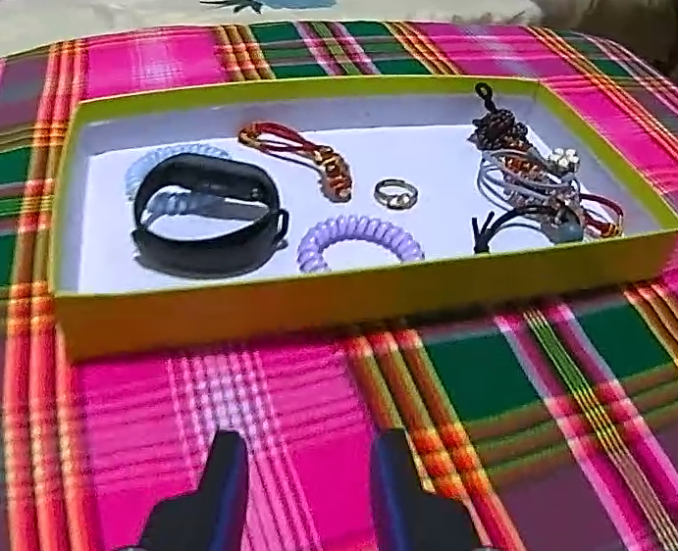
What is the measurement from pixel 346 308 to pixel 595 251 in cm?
11.1

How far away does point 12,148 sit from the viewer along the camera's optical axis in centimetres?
30.3

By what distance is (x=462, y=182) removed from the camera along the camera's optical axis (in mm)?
316

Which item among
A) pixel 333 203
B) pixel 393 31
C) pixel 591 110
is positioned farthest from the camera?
pixel 393 31

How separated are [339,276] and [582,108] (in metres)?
0.300

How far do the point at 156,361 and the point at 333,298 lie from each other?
69 mm

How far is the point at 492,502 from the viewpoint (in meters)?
0.186

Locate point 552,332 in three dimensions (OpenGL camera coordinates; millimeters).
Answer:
(92, -24, -246)

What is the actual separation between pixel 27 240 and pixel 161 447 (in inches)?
5.05

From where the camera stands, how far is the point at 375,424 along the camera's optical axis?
0.670 feet

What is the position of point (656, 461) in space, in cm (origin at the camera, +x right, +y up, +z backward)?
(12.4, -7.0, -20.2)

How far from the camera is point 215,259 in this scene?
0.239m

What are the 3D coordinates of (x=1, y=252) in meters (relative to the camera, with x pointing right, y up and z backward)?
(-0.153, 0.011, -0.244)

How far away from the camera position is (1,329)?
212mm

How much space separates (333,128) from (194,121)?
0.260 feet

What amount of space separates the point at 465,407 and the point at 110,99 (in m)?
0.231

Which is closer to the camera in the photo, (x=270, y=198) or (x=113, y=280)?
(x=113, y=280)

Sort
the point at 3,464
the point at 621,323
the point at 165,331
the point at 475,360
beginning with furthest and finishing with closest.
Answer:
the point at 621,323, the point at 475,360, the point at 165,331, the point at 3,464

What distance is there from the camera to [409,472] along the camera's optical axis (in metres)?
0.105

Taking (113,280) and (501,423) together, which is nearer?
(501,423)

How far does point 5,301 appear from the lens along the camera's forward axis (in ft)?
0.734

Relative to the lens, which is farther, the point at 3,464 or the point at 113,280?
the point at 113,280

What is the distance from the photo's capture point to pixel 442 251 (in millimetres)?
272
